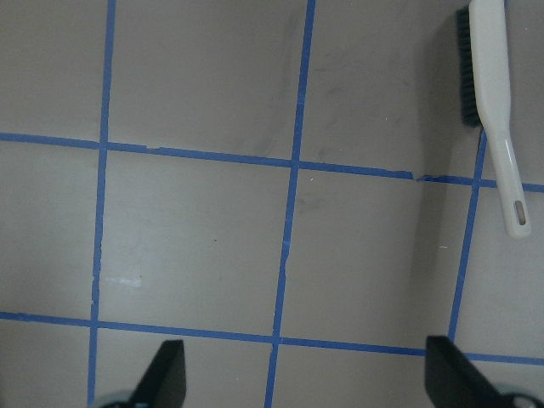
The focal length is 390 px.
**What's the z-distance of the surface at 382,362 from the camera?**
approximately 544 millimeters

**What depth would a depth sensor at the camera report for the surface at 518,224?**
approximately 430 millimeters

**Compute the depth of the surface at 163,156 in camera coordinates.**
approximately 502 millimeters

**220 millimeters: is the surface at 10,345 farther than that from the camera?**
yep

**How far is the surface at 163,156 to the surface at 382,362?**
approximately 407 millimeters

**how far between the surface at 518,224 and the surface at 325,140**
approximately 239 millimeters

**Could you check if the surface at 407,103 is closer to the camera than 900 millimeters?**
yep

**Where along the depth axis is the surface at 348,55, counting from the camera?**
approximately 492 millimeters

